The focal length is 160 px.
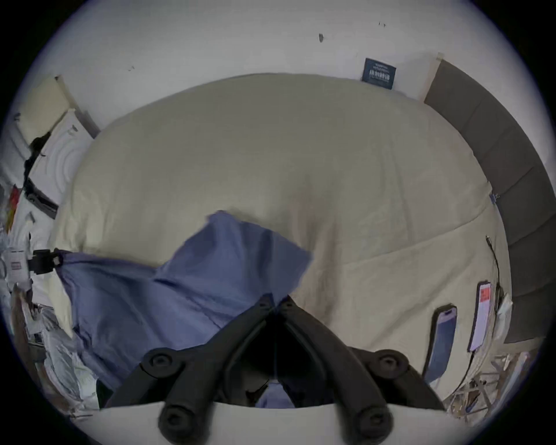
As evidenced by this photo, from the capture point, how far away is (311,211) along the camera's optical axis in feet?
0.787

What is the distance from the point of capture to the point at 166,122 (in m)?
0.397

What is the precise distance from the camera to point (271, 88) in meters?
0.435

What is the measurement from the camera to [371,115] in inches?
13.55

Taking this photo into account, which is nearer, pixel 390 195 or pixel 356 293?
pixel 356 293

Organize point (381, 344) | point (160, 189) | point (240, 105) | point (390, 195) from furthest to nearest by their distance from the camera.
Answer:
1. point (240, 105)
2. point (160, 189)
3. point (390, 195)
4. point (381, 344)

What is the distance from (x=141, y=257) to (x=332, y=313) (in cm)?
32.0

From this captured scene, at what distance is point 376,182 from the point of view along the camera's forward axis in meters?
0.253

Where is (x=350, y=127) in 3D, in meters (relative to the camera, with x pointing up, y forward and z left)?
(0.221, 0.316, -0.167)

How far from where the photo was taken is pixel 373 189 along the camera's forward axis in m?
0.248

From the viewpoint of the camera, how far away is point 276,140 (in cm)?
30.4

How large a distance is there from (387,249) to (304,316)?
0.202m

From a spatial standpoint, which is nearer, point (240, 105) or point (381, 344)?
point (381, 344)

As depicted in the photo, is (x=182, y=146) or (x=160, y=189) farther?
(x=182, y=146)

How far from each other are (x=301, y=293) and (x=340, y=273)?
0.195ft

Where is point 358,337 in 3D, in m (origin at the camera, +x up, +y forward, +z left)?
(-0.154, 0.170, -0.108)

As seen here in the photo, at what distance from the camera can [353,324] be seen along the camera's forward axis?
178mm

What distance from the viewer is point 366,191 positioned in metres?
0.248

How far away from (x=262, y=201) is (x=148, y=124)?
0.604 metres

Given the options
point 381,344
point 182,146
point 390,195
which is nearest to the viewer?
point 381,344

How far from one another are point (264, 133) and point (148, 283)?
14.02 inches

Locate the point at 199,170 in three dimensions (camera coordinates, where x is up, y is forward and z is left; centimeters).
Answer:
(10.2, 28.5, 15.3)

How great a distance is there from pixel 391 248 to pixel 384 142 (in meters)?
0.248
